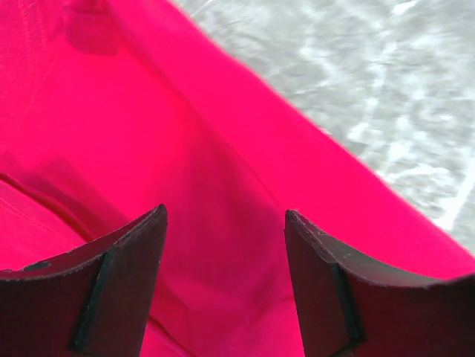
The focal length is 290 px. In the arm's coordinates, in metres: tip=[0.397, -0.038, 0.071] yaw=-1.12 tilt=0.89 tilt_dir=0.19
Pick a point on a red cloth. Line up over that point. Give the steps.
Red cloth: at (129, 115)
Spot straight below the gripper: (207, 204)
Gap right in the image ≈ -0.049 m
Gap up in the image ≈ 0.057 m
Image right, in the arm's axes = (cos(yaw), sin(yaw)) = (cos(-1.12), sin(-1.12)) = (0.436, -0.900)
Image up, in the arm's axes = (-sin(yaw), cos(yaw)) = (0.900, 0.436)
Move = gap right × image right + gap up × image up = -0.049 × (0.436, -0.900) + 0.057 × (0.900, 0.436) = (0.030, 0.069) m
Target = tip + move = (0.397, -0.038) + (0.030, 0.069) = (0.427, 0.031) m
Length of the move = √(0.030² + 0.069²) = 0.075 m
Lined up before moving (within 0.02 m)? 0.075 ≥ 0.02, so no
